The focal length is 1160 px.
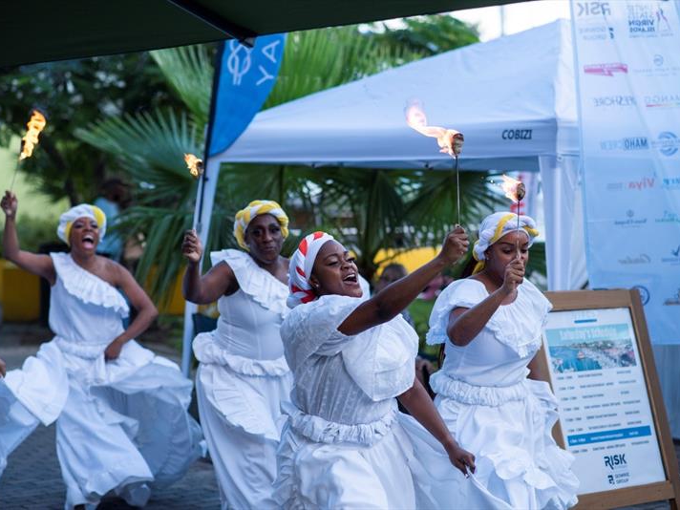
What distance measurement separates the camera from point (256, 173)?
11.2 meters

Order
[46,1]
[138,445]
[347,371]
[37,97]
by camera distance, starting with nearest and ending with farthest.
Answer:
[347,371] < [46,1] < [138,445] < [37,97]

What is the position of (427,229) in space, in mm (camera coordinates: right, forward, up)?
(881, 11702, 255)

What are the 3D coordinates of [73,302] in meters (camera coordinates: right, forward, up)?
(-1.72, 7.48, -0.30)

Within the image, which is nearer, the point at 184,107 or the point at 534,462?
the point at 534,462

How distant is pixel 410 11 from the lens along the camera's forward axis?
485 centimetres

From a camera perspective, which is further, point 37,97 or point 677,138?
point 37,97

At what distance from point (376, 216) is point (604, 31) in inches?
178

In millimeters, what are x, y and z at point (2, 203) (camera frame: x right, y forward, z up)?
(-1969, 6773, 298)

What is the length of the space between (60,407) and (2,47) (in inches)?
89.1

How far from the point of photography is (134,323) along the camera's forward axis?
757 cm

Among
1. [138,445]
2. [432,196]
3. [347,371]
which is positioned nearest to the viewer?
[347,371]

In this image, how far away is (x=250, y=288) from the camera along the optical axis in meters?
6.72

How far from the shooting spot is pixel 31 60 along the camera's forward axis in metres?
5.94

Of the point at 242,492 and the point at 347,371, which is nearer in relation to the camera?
the point at 347,371

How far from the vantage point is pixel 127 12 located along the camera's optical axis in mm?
5189

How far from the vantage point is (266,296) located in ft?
22.1

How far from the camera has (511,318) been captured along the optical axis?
5409 millimetres

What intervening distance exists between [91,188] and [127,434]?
1261 centimetres

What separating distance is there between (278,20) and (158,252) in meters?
5.87

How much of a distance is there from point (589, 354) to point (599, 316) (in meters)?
0.26

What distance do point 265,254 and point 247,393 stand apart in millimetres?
816

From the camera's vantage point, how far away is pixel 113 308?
7.55m
